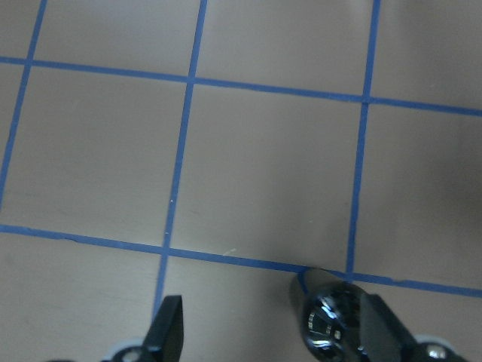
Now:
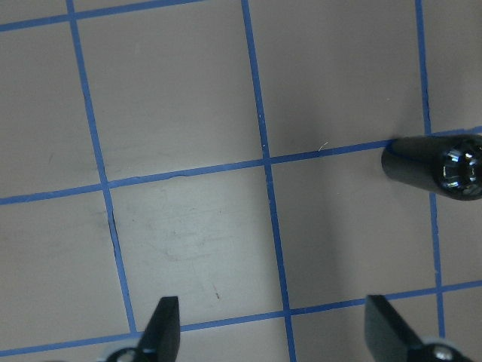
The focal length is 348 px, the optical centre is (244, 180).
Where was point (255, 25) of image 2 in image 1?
[194, 113]
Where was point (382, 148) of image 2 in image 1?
[293, 273]
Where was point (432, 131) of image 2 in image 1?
[354, 271]
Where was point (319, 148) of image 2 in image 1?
[224, 253]
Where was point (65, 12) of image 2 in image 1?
[24, 57]
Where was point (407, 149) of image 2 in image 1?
[304, 282]
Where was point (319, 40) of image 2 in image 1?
[253, 143]
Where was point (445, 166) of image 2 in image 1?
[314, 313]
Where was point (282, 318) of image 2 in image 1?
out of view
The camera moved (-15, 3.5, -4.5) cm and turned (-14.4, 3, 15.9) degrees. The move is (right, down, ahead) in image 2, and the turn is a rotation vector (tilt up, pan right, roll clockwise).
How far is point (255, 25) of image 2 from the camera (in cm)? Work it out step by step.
Same point in image 1: (194, 113)
Lens distortion: small
Corrected for the turn = (194, 113) rotated by (14.4, -3, -15.9) degrees = (140, 37)
Shift in x = 140 − 255 = -115 px
Pixels from centre = 140 − 244 = -104 px
Depth = (focal length × move right − pixels from centre × move ahead) ÷ shift = (348 × (-15) − (-104) × (-4.5)) ÷ (-115) = (-5220 − 468) ÷ (-115) = -5688 ÷ (-115) = 49.5 cm
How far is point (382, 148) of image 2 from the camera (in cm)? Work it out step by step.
Same point in image 1: (293, 273)
Lens distortion: small
Corrected for the turn = (293, 273) rotated by (14.4, -3, -15.9) degrees = (284, 170)
Shift in x = 284 − 382 = -98 px
Pixels from centre = 284 − 244 = 40 px
Depth = (focal length × move right − pixels from centre × move ahead) ÷ shift = (348 × (-15) − 40 × (-4.5)) ÷ (-98) = (-5220 − (-180)) ÷ (-98) = -5040 ÷ (-98) = 51.4 cm
